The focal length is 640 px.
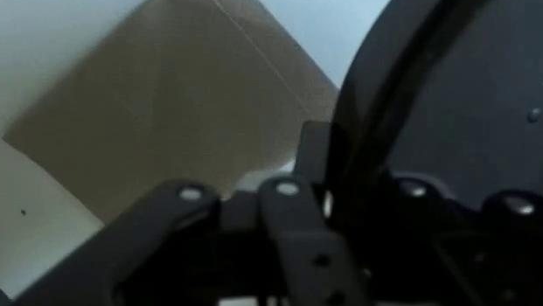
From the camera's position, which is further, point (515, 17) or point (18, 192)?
point (18, 192)

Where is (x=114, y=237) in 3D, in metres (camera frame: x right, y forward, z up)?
(-0.028, 0.112, -0.015)

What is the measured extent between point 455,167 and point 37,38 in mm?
203

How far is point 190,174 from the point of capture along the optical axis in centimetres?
32.9

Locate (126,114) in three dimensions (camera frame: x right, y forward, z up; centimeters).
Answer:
(-7.2, 31.2, 1.9)

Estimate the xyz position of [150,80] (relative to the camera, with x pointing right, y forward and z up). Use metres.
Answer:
(-0.057, 0.299, 0.034)

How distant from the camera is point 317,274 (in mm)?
98

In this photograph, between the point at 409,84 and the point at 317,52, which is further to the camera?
the point at 317,52

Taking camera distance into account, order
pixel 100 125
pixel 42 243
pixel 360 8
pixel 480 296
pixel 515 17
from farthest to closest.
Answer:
pixel 42 243 → pixel 100 125 → pixel 360 8 → pixel 515 17 → pixel 480 296

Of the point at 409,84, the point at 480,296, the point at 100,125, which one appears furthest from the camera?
the point at 100,125

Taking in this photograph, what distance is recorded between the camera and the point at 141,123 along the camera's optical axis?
0.31 m

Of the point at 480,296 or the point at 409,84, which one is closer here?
the point at 480,296

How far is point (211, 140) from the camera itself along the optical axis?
315 mm

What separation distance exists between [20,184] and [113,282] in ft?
0.91

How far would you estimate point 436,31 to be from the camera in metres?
0.12

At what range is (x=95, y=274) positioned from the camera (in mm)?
102

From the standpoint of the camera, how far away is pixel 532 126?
0.620 ft

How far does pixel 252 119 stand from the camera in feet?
1.00

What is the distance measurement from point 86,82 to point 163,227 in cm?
20.7

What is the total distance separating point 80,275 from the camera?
0.333ft

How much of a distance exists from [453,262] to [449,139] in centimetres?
8.2

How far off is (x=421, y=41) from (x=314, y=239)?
4.6cm
